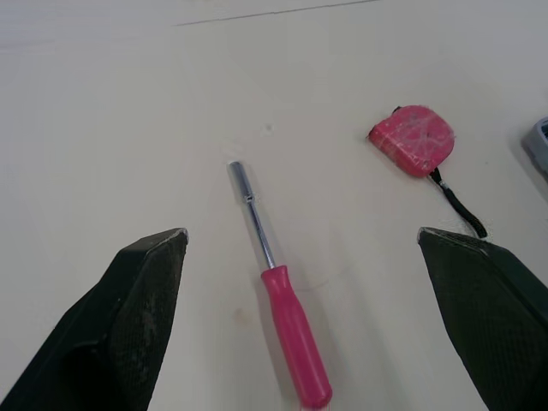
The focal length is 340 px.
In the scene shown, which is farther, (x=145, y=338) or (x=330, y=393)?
(x=330, y=393)

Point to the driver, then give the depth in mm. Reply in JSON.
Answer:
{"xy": [278, 300], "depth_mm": 216}

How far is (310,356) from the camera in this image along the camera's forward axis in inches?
7.99

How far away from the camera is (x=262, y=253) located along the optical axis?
24.3 cm

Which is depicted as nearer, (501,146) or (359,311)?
(359,311)

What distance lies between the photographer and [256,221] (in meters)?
0.249

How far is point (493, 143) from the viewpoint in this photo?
306 millimetres

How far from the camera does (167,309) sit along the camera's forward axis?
84mm

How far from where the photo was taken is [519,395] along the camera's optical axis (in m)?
0.064

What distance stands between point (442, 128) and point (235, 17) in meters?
0.235

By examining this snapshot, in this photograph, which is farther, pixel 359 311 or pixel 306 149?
pixel 306 149

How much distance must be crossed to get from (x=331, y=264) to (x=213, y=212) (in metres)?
0.096

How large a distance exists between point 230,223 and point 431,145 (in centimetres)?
17.4

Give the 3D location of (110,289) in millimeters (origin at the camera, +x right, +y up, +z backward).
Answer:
(-32, -16, -64)

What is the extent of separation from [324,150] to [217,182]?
94 mm

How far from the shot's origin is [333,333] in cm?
22.8

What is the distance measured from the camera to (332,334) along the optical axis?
227 millimetres

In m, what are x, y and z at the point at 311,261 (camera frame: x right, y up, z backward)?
(0.026, -0.041, -0.245)
